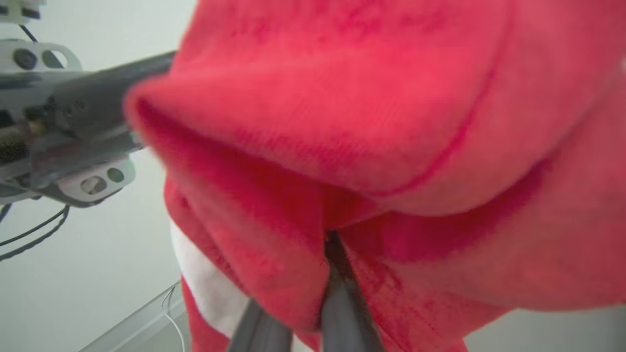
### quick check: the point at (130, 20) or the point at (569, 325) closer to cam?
the point at (569, 325)

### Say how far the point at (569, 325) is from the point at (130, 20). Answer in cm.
120.4 cm

